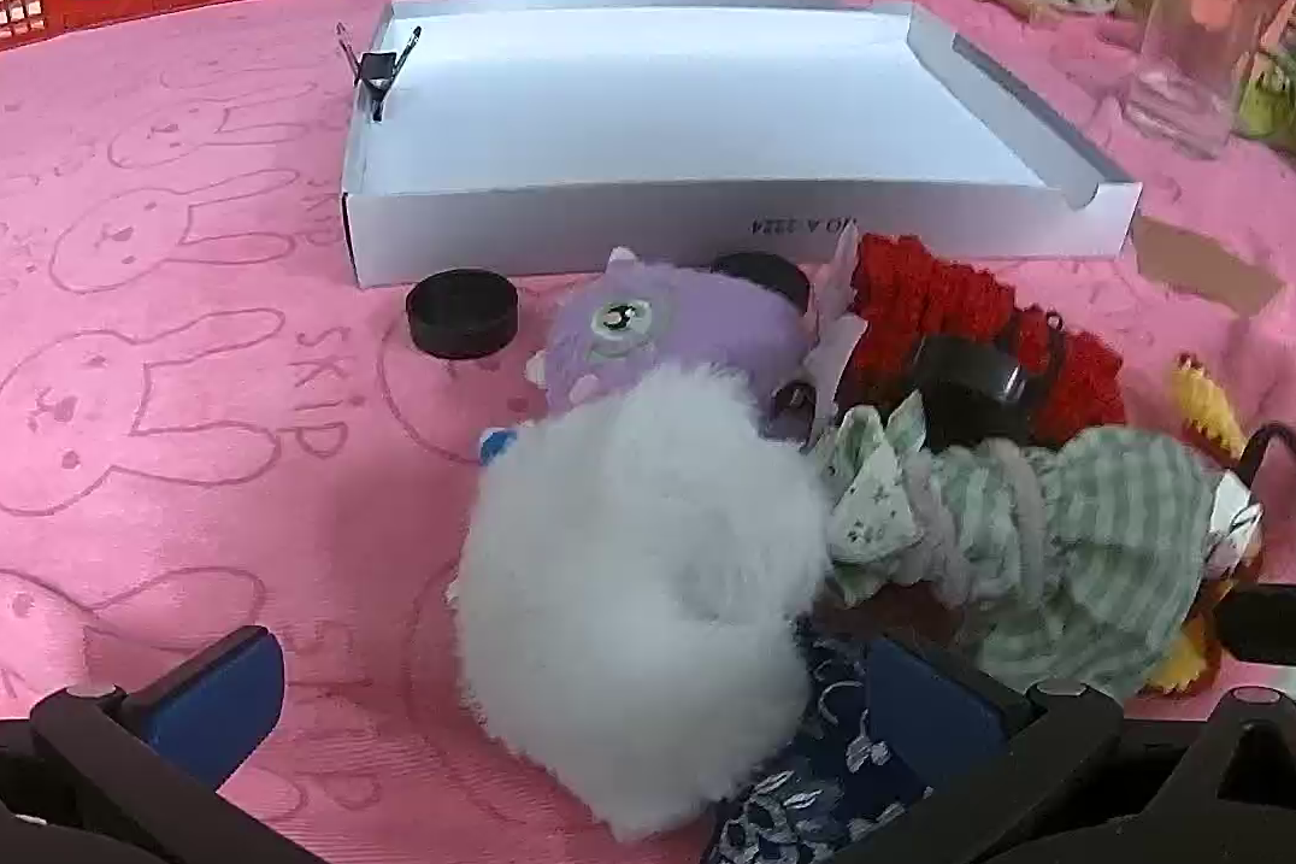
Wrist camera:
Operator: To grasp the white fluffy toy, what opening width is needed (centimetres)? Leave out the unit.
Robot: 8.3
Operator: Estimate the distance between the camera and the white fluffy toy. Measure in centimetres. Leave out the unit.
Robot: 16.0
